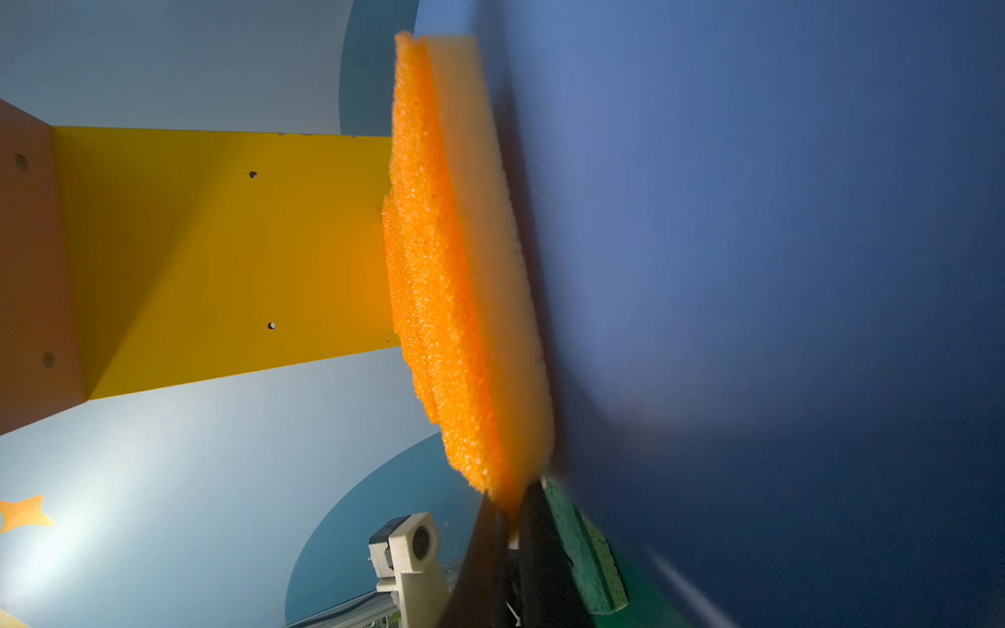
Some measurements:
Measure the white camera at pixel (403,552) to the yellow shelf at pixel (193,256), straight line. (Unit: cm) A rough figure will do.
28 centimetres
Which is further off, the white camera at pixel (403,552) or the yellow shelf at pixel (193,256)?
The yellow shelf
